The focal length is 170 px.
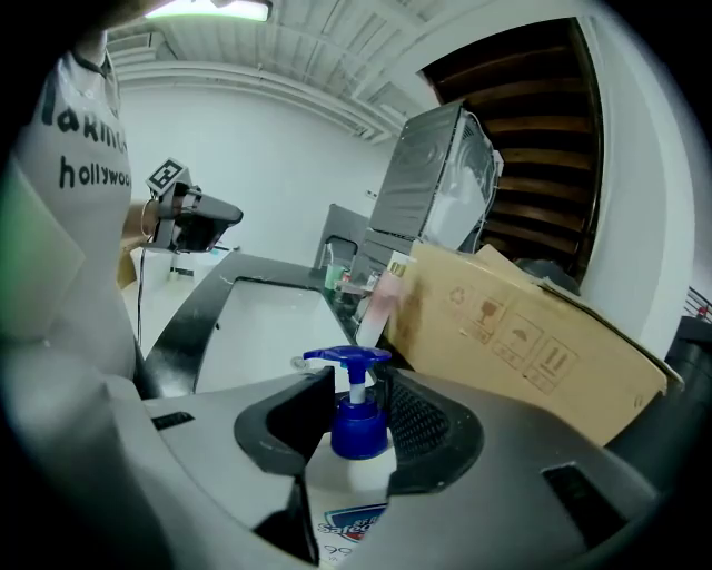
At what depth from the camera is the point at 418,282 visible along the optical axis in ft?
1.192

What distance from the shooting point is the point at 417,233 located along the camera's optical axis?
29.20 inches

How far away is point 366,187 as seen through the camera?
242.2 cm

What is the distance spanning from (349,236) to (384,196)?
4.896ft

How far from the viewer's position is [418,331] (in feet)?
1.167

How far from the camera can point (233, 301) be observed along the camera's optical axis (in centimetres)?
36.6

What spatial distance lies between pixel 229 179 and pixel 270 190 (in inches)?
22.34

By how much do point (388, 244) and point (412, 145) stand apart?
637 mm

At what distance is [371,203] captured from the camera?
2.561 metres

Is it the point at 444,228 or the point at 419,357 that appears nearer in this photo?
the point at 419,357

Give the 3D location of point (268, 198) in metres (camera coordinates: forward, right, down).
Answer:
(1.908, -1.185, -1.132)

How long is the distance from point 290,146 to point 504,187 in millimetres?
2550

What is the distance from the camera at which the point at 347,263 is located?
2.601 m

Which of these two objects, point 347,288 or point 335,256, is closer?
point 347,288

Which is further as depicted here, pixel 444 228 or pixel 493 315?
pixel 444 228

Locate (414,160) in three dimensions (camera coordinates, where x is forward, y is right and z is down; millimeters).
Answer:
(787, 309, -692)

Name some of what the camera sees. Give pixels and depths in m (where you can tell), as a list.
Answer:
- white sink (261,335)
- white pump bottle (358,433): 0.075 m
- cardboard box (524,345)

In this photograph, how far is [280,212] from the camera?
2037mm
